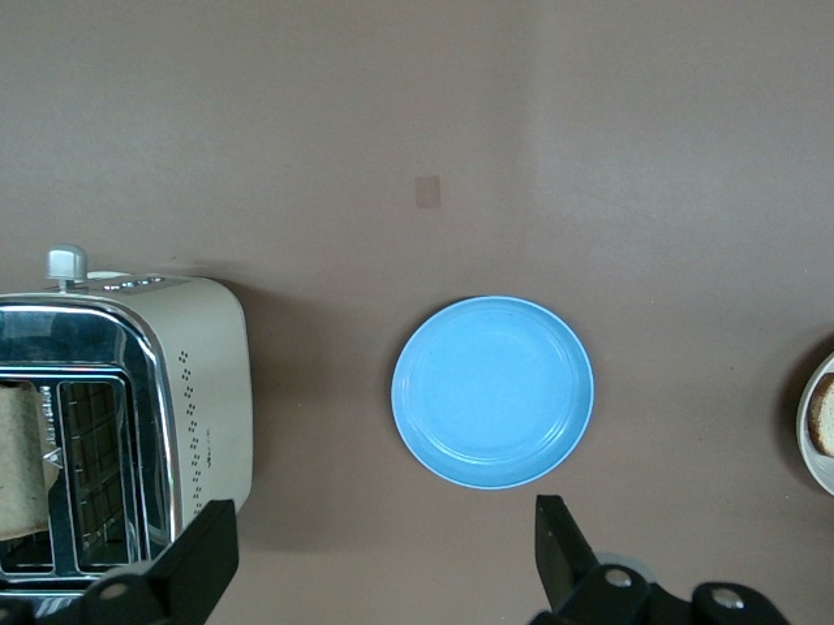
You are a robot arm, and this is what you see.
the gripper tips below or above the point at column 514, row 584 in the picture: Above.
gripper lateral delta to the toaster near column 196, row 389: Left: 16cm.
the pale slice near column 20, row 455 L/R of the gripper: Left.
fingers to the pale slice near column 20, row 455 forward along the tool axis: 17cm.
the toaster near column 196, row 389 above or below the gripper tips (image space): Above.
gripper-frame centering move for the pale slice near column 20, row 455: Left: 26cm, down: 4cm.
